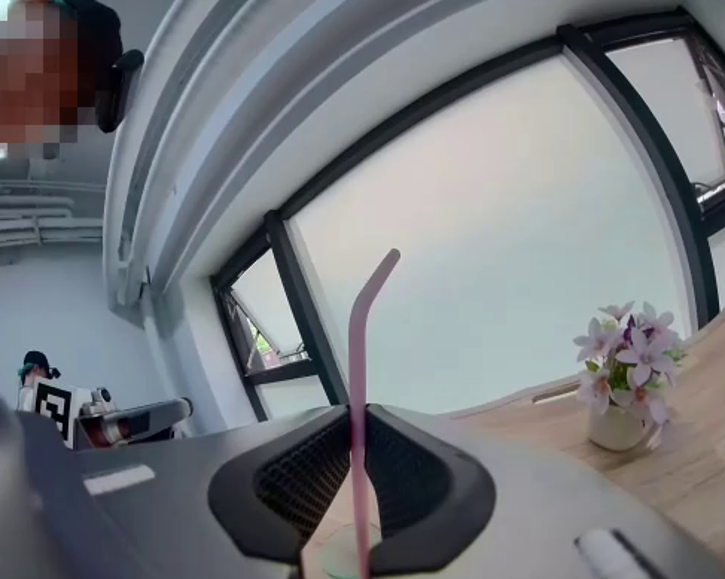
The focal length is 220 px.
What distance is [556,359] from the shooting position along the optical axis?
0.666m

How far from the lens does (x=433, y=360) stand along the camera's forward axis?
917 mm

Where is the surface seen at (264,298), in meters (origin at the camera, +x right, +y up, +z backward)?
(-0.706, -0.062, -1.544)

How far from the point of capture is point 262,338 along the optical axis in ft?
5.853

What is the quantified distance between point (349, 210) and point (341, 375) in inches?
33.48

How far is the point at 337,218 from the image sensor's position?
3.574ft

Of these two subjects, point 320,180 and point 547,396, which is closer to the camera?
point 547,396

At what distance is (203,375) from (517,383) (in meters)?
1.936

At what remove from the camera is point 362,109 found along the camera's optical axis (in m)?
0.738

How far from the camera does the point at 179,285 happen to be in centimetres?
147.2

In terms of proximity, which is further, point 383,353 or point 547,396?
point 383,353

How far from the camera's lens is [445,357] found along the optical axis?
2.919ft

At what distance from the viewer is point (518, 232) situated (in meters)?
0.702

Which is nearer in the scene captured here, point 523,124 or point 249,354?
point 523,124

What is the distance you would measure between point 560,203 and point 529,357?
574mm

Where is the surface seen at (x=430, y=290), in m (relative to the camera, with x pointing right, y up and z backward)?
(0.278, -0.005, -0.893)

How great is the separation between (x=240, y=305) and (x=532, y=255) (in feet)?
6.288
